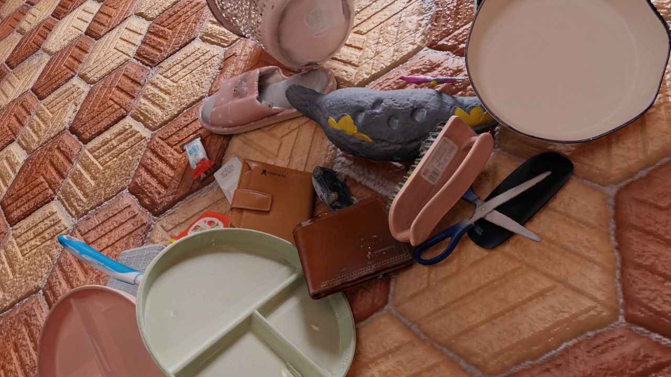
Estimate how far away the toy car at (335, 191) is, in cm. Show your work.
Edges: (318, 166), (344, 208)
Physical size ≈ 6.5 cm
Size in the image = √((344 - 318)² + (208 - 166)²) = 49 px
Focal length ≈ 480 px
Distance from the camera = focal length · physical size / size in the image = 480 · 6.5 / 49 = 63.7 cm
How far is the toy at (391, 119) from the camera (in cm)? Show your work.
Edges: (303, 115), (496, 121)
Physical size ≈ 25.1 cm
Size in the image = √((496 - 303)² + (121 - 115)²) = 193 px
Distance from the camera = focal length · physical size / size in the image = 480 · 25.1 / 193 = 62.4 cm
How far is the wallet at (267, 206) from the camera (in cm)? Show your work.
Edges: (234, 191), (312, 212)
Physical size ≈ 10.7 cm
Size in the image = √((312 - 234)² + (212 - 191)²) = 81 px
Distance from the camera = focal length · physical size / size in the image = 480 · 10.7 / 81 = 63.4 cm
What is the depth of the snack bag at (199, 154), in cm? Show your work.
Edges: (189, 140), (208, 175)
Physical size ≈ 6.9 cm
Size in the image = √((208 - 189)² + (175 - 140)²) = 40 px
Distance from the camera = focal length · physical size / size in the image = 480 · 6.9 / 40 = 82.8 cm
